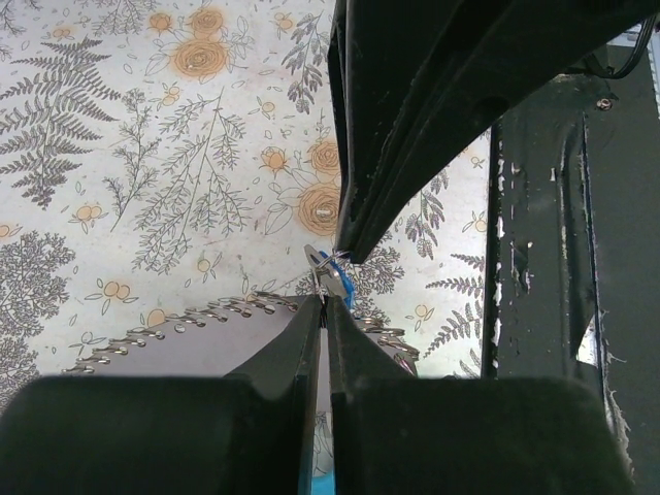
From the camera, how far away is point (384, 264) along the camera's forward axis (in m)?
0.255

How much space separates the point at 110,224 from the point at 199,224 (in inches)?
2.33

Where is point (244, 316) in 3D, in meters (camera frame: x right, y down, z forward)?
(-0.034, 0.025, 0.156)

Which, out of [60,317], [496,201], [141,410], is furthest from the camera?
[496,201]

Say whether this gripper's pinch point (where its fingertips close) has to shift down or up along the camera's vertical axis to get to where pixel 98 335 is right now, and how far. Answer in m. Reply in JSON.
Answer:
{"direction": "down", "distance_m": 0.031}

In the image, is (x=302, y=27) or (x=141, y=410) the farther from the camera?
(x=302, y=27)

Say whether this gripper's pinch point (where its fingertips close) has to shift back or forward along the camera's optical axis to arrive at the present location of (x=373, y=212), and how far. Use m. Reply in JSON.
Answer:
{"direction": "back", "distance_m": 0.020}

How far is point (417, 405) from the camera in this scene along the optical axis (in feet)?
0.108

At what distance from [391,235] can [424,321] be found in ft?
0.194

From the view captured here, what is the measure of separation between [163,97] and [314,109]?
116mm

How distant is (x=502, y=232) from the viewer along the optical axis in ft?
0.864

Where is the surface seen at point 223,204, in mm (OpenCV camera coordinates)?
(-74, -32, 270)

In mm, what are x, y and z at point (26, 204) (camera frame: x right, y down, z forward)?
(-208, -33, 269)

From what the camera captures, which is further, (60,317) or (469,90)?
(60,317)

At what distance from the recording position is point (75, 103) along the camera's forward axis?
30.1 centimetres

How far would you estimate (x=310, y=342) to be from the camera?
0.099 meters

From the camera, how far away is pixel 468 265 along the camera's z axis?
256 mm

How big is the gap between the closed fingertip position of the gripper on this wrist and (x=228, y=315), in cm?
3.8

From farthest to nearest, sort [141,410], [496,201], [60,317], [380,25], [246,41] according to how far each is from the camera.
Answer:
[246,41] → [496,201] → [60,317] → [380,25] → [141,410]

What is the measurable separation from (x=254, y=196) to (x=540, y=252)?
0.632ft

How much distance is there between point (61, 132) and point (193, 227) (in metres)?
0.132

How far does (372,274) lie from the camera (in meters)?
0.253

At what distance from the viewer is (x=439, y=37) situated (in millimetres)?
78

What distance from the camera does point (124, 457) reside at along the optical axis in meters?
0.030

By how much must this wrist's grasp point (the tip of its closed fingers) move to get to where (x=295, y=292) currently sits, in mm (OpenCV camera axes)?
(-19, 6, 99)

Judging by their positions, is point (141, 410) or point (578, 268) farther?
point (578, 268)

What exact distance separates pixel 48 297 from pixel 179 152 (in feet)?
0.415
